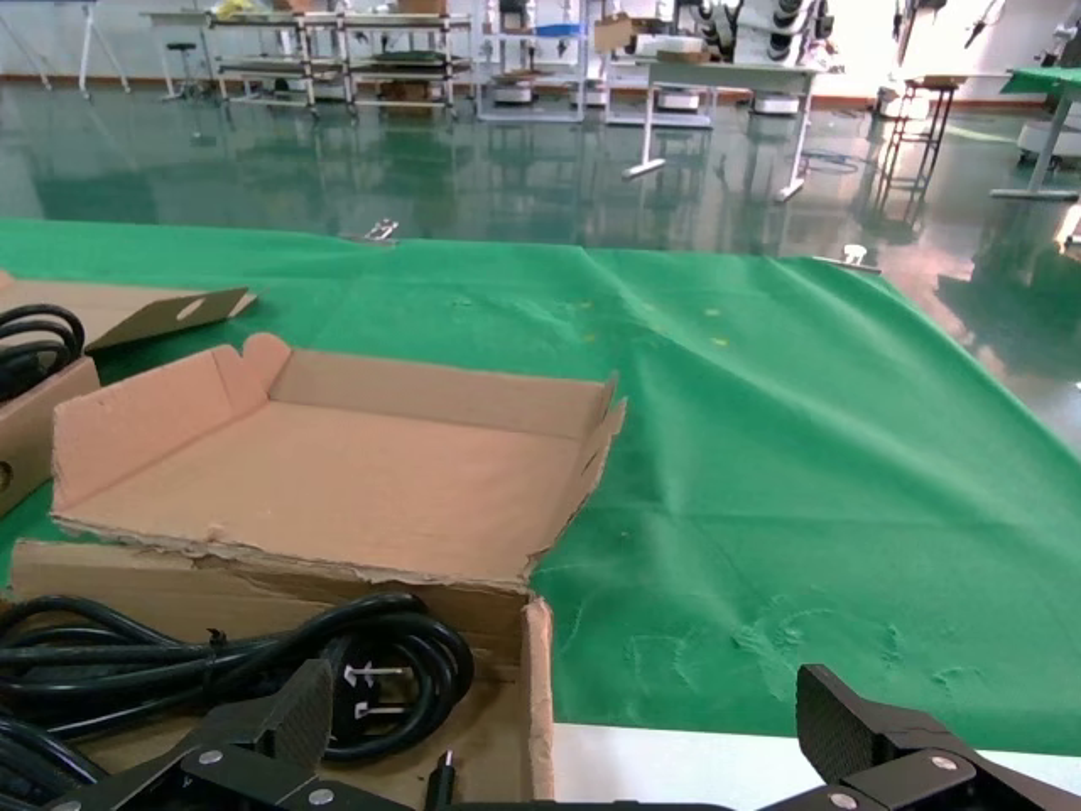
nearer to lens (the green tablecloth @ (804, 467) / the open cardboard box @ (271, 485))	The open cardboard box
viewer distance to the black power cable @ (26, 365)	370 mm
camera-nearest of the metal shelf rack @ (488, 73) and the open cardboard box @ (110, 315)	The open cardboard box
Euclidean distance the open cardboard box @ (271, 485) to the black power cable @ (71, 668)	116 mm
